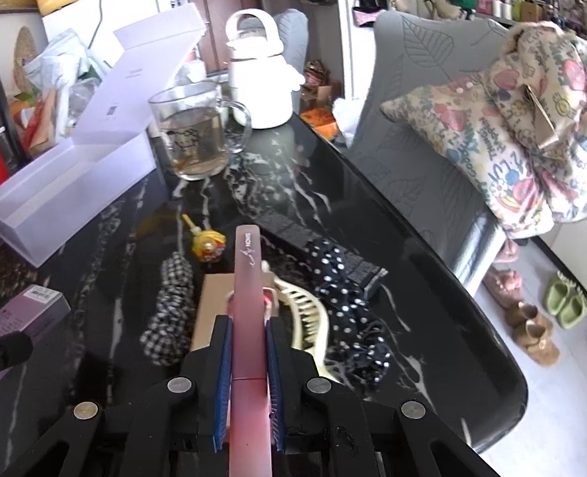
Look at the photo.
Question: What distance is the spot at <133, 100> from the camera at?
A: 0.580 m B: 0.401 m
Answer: B

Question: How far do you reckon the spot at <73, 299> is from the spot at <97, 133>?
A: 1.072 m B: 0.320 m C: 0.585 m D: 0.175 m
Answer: B

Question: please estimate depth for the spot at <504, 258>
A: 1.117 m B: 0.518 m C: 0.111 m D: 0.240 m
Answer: A

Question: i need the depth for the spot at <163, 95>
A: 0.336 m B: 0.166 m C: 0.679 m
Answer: A

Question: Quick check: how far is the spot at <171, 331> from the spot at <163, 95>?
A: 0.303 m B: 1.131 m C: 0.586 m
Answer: A

